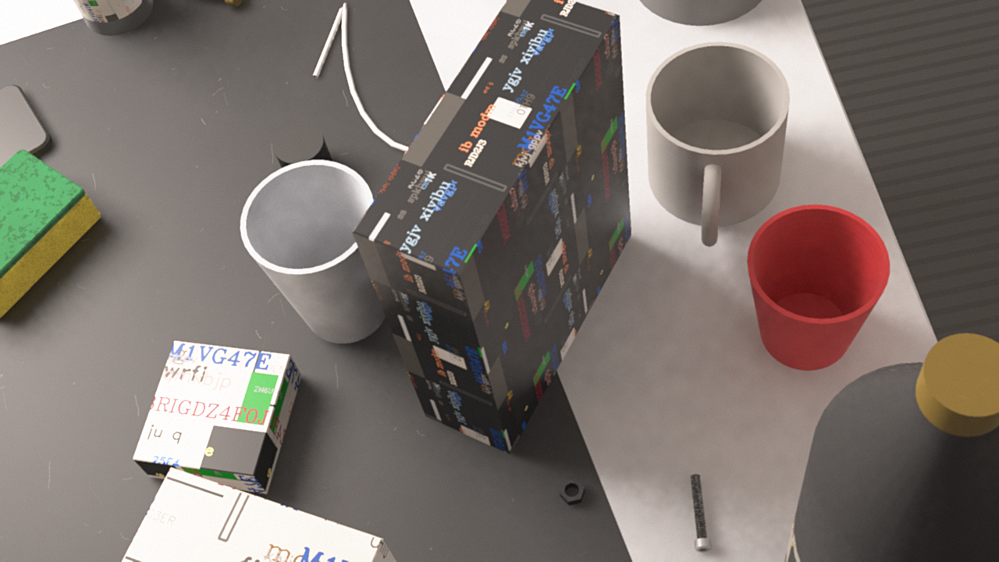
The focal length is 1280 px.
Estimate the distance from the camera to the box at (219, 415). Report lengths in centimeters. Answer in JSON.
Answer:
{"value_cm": 75.8}
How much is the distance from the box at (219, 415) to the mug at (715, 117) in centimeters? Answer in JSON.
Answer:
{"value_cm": 37.6}
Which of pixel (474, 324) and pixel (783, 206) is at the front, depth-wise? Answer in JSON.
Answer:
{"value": "pixel (474, 324)"}
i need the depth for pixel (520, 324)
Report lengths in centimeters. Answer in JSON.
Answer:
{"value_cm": 68.3}
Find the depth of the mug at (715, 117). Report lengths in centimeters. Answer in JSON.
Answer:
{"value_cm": 85.5}
